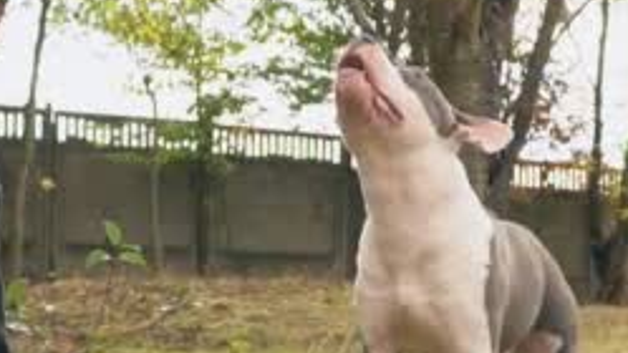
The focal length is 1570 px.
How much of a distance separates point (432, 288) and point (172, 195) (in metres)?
15.0

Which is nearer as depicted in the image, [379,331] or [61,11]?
[379,331]

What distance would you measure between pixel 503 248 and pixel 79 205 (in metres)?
14.3

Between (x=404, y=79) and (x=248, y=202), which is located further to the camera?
(x=248, y=202)

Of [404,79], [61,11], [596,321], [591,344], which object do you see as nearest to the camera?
[404,79]

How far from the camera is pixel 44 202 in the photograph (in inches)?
686

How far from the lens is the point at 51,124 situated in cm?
1762

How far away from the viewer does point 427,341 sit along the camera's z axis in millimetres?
3577

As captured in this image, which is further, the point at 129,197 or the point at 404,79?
the point at 129,197

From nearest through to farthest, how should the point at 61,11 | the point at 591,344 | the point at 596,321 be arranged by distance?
the point at 591,344 < the point at 596,321 < the point at 61,11

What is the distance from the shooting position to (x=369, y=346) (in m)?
3.67

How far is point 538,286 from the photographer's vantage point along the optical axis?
3954 millimetres

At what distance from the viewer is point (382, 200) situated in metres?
3.50

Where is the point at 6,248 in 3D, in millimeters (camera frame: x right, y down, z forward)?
(-3237, 767, 16994)

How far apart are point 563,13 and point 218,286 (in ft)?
26.8

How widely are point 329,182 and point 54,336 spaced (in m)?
10.8

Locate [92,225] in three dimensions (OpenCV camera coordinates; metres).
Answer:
(-2.43, 0.55, 17.60)

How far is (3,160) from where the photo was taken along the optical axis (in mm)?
17222

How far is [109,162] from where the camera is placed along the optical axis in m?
17.9

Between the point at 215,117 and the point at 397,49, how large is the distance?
11.6 ft

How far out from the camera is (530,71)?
51.2ft

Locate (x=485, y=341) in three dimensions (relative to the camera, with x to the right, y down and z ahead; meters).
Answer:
(0.39, 0.38, 3.56)

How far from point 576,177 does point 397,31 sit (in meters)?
5.76
